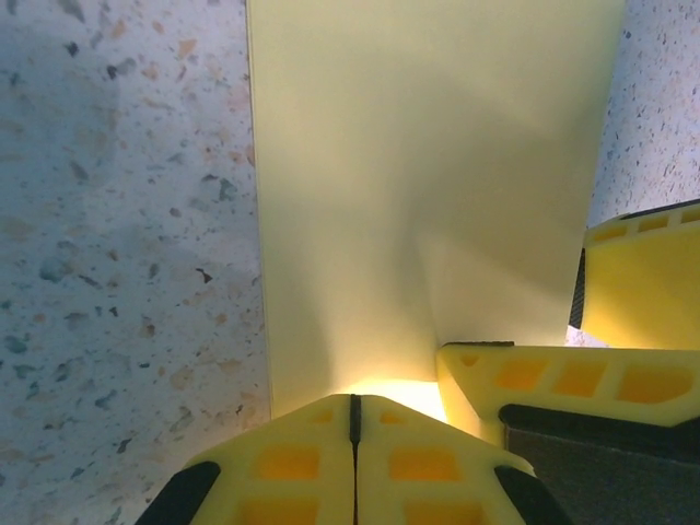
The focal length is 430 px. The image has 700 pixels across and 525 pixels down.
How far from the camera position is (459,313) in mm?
121

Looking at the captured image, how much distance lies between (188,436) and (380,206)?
6.0 cm

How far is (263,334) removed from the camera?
8.4 cm

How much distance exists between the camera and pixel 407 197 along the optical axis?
0.098 metres

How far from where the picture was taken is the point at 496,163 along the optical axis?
116 millimetres

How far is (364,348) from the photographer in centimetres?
10.2

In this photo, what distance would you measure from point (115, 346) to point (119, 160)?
0.029 meters

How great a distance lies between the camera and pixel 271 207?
0.078m

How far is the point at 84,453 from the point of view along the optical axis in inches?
2.71

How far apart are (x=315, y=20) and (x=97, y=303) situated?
0.059m

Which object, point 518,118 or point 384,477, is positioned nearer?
point 384,477

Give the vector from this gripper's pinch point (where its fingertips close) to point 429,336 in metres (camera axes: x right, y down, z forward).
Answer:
(0.020, -0.014, 0.021)

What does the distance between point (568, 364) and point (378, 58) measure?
7.0 centimetres

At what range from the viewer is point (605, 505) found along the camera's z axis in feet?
0.213

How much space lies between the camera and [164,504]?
5.4 cm

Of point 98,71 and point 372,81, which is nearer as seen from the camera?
point 98,71

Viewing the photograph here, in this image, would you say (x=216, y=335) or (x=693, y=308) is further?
(x=693, y=308)

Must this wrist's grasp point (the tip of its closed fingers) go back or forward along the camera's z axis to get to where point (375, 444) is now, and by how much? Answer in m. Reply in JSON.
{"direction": "back", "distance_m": 0.025}

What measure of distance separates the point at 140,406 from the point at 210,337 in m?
0.016

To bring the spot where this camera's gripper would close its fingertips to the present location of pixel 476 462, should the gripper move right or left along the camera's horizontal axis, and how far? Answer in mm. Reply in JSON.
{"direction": "right", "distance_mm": 18}

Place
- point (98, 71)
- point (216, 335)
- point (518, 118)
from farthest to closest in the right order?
point (518, 118) > point (216, 335) > point (98, 71)

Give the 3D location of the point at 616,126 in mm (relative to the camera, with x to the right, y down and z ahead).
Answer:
(97, -49, 153)

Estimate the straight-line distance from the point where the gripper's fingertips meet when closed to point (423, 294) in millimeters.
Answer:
36

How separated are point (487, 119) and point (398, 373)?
7.0cm

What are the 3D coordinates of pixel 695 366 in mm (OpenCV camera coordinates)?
(54, 17, 66)

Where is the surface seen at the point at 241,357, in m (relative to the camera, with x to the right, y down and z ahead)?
(-0.021, 0.018, 0.082)

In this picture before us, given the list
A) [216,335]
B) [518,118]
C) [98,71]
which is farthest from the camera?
[518,118]
